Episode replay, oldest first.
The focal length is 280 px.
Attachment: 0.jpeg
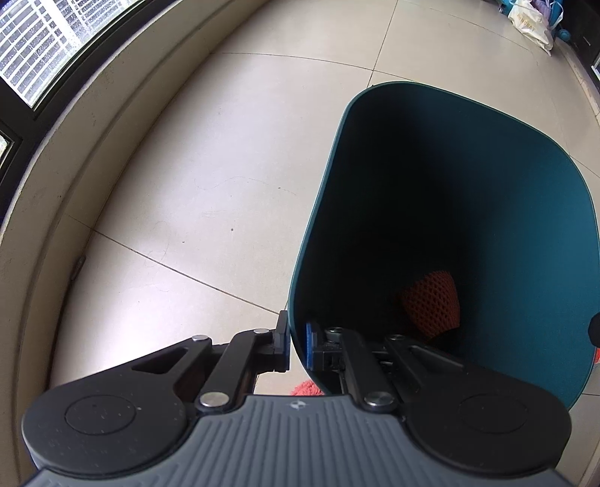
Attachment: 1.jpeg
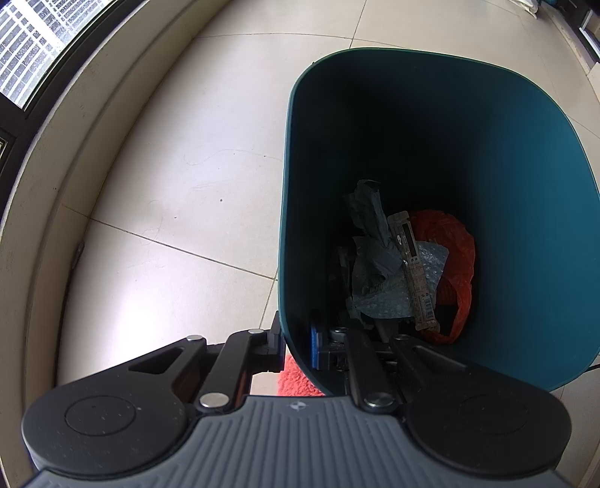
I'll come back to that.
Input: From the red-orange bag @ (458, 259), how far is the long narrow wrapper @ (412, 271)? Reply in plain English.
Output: The distance of the red-orange bag @ (458, 259) from the long narrow wrapper @ (412, 271) is about 6.4 centimetres.
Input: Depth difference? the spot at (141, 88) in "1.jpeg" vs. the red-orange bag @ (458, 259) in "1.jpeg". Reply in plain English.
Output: The depth of the spot at (141, 88) in "1.jpeg" exceeds that of the red-orange bag @ (458, 259) in "1.jpeg" by 22.5 centimetres.
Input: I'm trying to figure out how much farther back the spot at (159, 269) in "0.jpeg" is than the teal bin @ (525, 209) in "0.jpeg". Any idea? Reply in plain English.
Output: The depth gap between the teal bin @ (525, 209) in "0.jpeg" and the farther spot at (159, 269) in "0.jpeg" is 23.1 centimetres.
